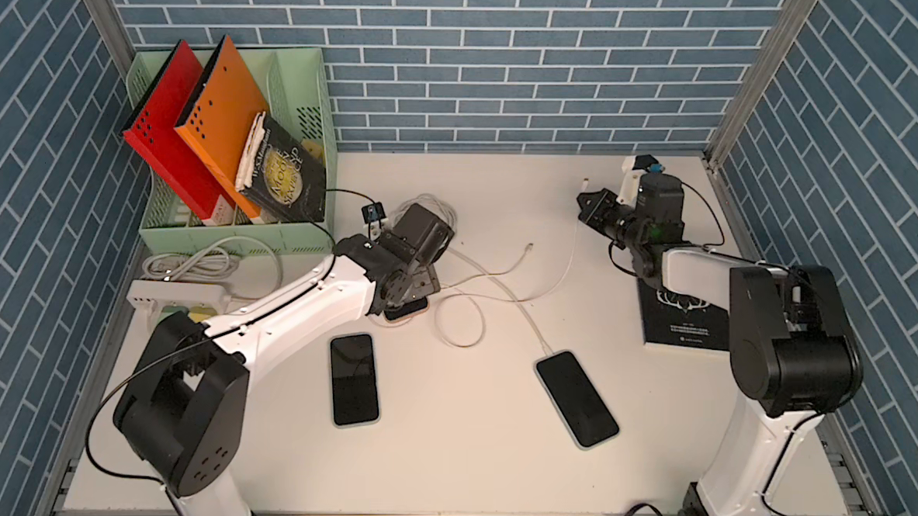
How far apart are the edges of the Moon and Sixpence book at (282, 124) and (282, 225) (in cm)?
17.8
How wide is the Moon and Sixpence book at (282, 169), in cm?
18.9
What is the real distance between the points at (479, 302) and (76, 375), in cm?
68.3
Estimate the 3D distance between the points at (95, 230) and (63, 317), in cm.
16.4
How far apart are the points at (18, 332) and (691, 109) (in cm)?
124.5
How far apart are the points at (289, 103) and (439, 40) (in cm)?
31.6
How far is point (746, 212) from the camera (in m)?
1.185
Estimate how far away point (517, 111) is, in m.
1.177
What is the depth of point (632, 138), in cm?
125.1
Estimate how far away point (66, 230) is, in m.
0.903
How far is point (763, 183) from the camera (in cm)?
112.7
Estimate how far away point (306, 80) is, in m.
1.056
